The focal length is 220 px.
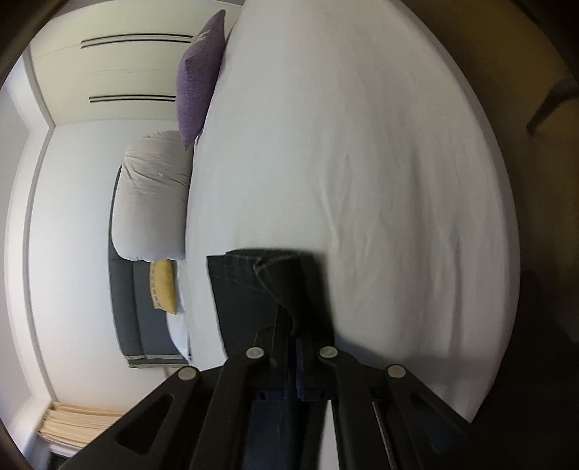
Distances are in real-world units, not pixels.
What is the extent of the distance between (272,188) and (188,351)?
148.0cm

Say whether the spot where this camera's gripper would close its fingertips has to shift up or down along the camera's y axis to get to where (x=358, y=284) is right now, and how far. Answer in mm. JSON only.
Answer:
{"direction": "up", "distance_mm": 22}

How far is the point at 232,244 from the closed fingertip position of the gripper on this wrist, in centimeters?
14.8

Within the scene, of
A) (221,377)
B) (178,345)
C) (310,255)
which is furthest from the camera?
(178,345)

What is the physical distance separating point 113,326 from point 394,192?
2344mm

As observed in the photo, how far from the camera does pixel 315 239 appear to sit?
4.66 inches

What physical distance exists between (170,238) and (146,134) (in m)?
1.82

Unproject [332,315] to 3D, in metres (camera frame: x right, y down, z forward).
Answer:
(0.020, 0.033, 0.108)

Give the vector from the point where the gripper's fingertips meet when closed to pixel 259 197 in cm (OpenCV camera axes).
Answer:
(-2.9, -8.2, 5.5)

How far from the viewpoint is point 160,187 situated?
0.79m

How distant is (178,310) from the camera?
1299mm

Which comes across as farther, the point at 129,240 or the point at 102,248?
the point at 102,248

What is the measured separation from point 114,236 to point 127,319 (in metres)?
1.17

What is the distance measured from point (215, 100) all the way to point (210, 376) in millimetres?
675

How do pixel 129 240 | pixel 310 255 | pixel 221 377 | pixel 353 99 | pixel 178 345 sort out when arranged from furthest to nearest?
pixel 178 345 → pixel 129 240 → pixel 310 255 → pixel 353 99 → pixel 221 377

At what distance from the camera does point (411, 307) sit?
71 millimetres

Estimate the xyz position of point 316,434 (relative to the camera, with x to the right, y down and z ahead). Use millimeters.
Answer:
(16, 121, 109)

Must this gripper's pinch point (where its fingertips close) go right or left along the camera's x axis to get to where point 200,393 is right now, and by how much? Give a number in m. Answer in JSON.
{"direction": "left", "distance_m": 0.033}

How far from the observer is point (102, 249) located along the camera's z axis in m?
1.50

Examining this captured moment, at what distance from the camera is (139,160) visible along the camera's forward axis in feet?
2.44

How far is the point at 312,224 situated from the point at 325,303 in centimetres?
4.3

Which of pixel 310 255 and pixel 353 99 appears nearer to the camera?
pixel 353 99

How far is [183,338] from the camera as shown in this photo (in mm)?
1289

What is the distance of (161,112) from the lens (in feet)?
5.69

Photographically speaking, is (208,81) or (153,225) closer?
(208,81)

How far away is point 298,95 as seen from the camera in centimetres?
13.2

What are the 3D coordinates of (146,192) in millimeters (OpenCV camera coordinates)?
(-606, -242, 759)
